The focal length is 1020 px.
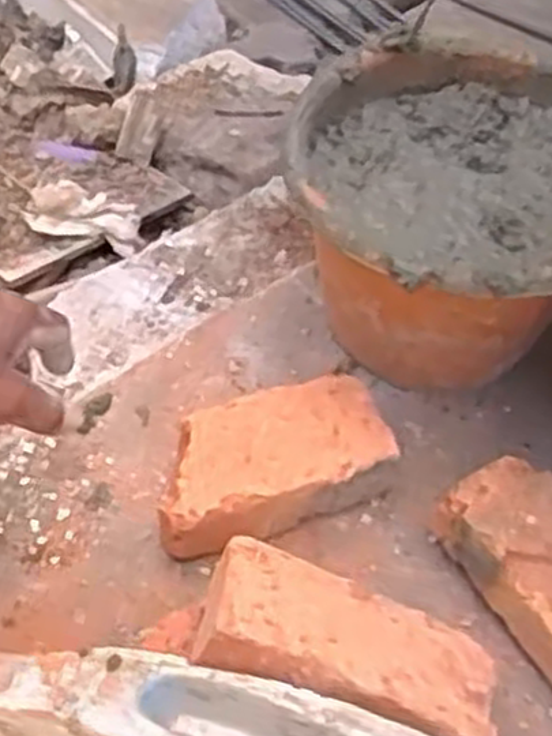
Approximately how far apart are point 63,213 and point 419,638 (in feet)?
1.620

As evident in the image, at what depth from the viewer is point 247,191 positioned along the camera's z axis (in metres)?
0.929

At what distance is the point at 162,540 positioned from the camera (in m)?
0.636

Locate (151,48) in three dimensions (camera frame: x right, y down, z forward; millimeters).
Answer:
(-134, -346, 1079)

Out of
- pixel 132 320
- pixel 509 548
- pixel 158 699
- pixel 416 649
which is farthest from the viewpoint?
pixel 132 320

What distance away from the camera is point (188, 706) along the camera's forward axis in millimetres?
524

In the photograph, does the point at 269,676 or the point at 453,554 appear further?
the point at 453,554

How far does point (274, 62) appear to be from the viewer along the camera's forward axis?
115.4cm

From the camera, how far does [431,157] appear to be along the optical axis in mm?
711

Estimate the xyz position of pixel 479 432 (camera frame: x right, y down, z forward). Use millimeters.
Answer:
(146, 46, 754)

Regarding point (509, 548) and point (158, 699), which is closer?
point (158, 699)

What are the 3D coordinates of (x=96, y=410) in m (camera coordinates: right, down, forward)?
(-0.128, 0.030, 0.727)

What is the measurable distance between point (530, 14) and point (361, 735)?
3.840 feet

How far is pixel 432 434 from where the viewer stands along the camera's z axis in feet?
2.436

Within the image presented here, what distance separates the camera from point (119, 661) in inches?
20.49

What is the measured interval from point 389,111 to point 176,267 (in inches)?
8.72

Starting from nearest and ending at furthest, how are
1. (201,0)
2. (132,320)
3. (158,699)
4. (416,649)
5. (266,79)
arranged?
(158,699) → (416,649) → (132,320) → (266,79) → (201,0)

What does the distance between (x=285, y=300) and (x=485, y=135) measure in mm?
202

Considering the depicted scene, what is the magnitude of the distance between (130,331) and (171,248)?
4.01 inches

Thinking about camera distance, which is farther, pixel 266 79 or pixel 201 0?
pixel 201 0

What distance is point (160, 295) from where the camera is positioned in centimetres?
81.7

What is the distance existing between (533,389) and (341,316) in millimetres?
167

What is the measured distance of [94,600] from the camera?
63.5 centimetres
